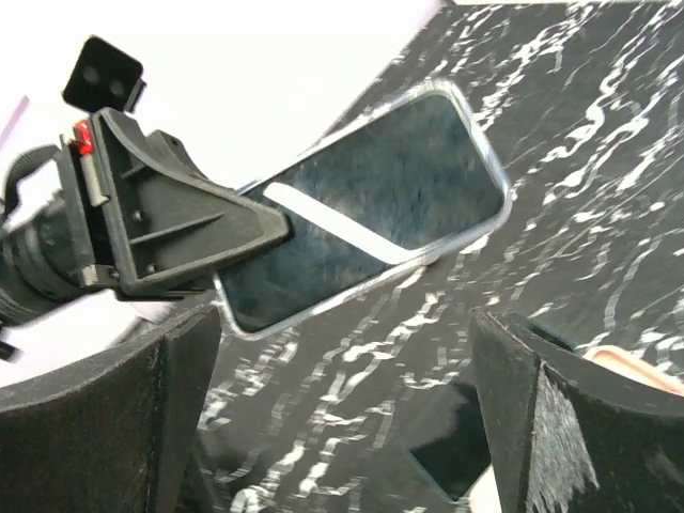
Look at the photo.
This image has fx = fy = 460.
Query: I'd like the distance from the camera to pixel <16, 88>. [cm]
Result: 55.5cm
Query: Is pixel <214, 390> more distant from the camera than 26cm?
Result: yes
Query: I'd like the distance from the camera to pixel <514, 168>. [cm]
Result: 47.7cm
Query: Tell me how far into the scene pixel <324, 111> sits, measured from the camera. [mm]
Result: 773mm
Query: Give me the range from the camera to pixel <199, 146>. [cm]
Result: 68.8cm
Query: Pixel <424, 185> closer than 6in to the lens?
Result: no
